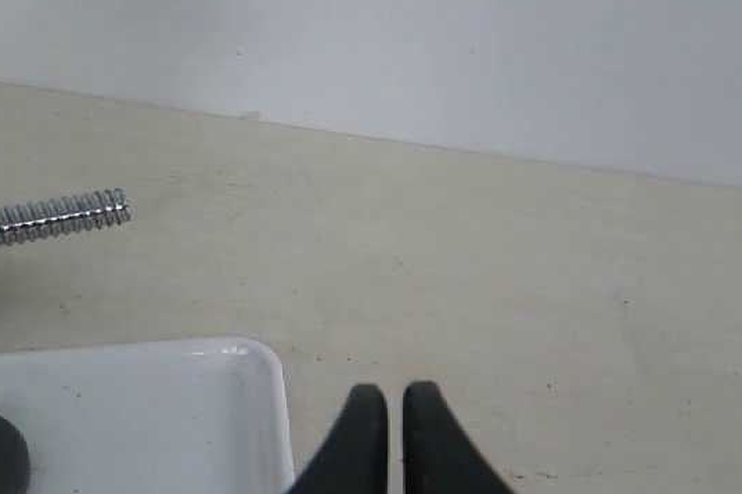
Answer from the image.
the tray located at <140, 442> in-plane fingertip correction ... 12.8 cm left, then 13.5 cm down.
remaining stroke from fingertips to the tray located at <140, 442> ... 18.5 cm.
